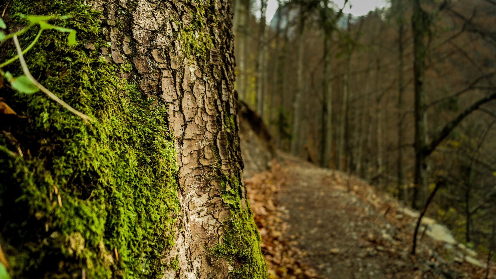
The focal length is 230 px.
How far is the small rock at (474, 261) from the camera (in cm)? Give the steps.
Endpoints: (464, 257), (486, 266)
Actual span ≈ 41.0 cm
Span in the image = √((486 - 464)² + (266 - 257)²) = 24 px
Depth = focal length · actual span / span in the image = 230 · 41.0 / 24 = 392.9 cm
